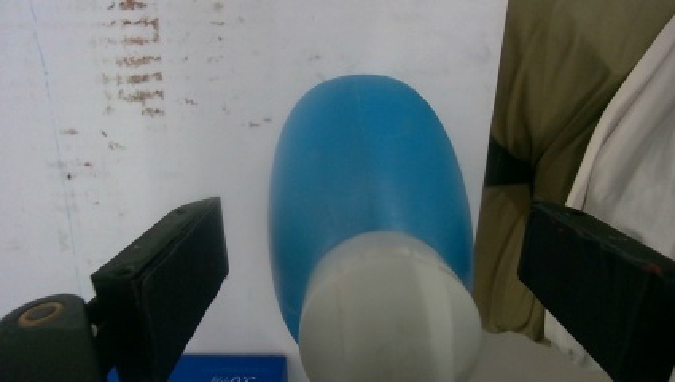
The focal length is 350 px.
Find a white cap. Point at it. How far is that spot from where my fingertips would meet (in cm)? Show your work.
Where the fingertips would meet: at (367, 214), depth: about 11.4 cm
White cap: at (390, 322), depth: about 5.7 cm
Forward = object depth - fingertip depth = 5.7 - 11.4 = -5.7 cm
Right of the fingertips: about -0.1 cm
Down from the fingertips: about 1.4 cm
Straight-line distance = sqrt(forward^2 + right^2 + down^2) = sqrt((-5.7)^2 + (-0.1)^2 + 1.4^2) = 5.9 cm
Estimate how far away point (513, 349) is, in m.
1.016
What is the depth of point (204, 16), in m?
0.221
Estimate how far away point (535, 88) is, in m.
0.330
